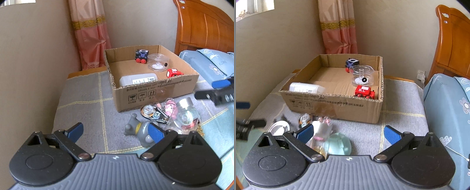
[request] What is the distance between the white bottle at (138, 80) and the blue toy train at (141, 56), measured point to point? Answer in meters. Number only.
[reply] 0.198
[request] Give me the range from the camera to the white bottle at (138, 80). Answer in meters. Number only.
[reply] 0.228
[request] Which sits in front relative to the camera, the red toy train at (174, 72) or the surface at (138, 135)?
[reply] surface at (138, 135)
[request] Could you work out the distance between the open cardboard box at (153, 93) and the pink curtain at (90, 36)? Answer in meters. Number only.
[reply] 0.573
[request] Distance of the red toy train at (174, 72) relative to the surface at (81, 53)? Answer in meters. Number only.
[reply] 0.650
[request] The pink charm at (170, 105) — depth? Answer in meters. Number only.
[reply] 0.231
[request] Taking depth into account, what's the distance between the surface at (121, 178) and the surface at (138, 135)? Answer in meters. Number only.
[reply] 0.151
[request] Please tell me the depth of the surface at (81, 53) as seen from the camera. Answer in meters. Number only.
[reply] 0.715
